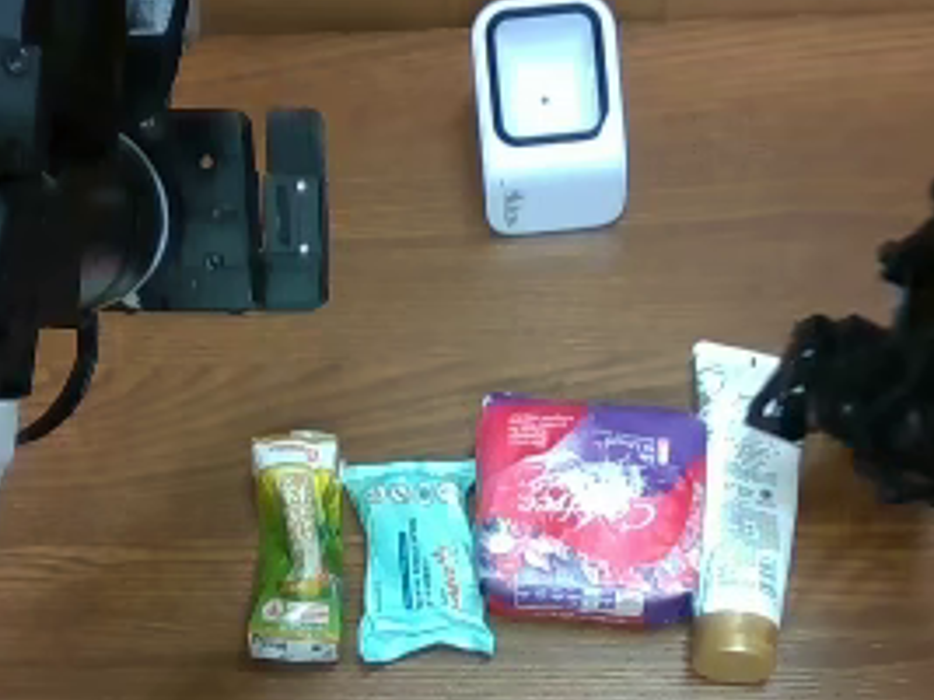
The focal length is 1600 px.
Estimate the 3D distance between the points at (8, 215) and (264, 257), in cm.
18.9
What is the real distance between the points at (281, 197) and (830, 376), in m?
0.367
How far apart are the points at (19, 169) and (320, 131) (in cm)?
18.1
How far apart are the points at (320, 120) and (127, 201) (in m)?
0.096
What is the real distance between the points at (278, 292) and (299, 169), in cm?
4.2
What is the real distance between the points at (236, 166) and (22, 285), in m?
0.159
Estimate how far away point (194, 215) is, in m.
0.532
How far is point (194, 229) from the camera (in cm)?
53.3
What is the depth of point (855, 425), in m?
0.816
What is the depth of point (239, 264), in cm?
53.4
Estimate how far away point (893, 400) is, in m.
0.800
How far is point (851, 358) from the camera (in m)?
0.819
